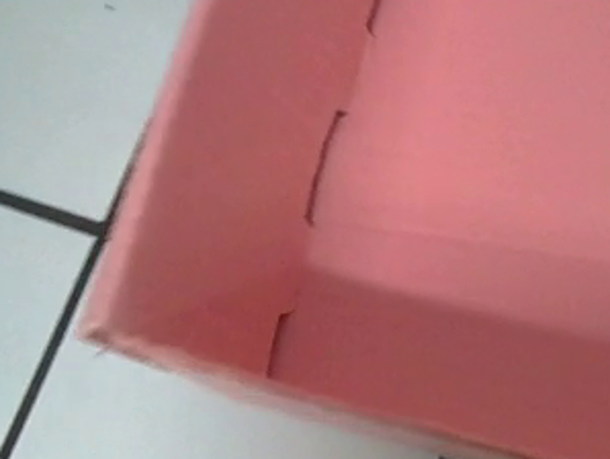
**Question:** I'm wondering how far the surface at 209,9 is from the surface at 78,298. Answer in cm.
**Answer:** 8.2 cm.

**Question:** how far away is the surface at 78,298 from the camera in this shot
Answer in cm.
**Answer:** 19.4 cm.

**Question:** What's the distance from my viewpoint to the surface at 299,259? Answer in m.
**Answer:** 0.166 m.

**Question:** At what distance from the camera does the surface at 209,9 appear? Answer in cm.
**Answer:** 14.4 cm.

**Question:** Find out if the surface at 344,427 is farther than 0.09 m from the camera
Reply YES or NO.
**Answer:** YES.

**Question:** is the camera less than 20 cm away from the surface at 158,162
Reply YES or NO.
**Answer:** YES.

